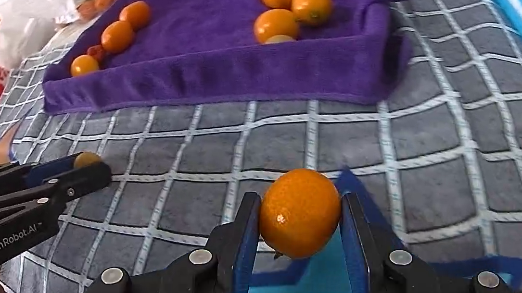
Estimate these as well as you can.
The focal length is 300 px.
To get to the orange mandarin, which way along the depth axis does the tray seen at (218,83) move, closer to the camera or farther from it? Answer in JSON.
Answer: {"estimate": "closer"}
For moving the tray seen at (218,83) to the orange mandarin, state the direction in the image: up or down. Answer in JSON.
Answer: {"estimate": "down"}
Horizontal direction for moving the tray seen at (218,83) to the orange mandarin? (left/right)
Answer in JSON.
Answer: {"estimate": "right"}
Is the orange mandarin narrower than a width of 0.015m? Answer in JSON.
Answer: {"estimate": false}
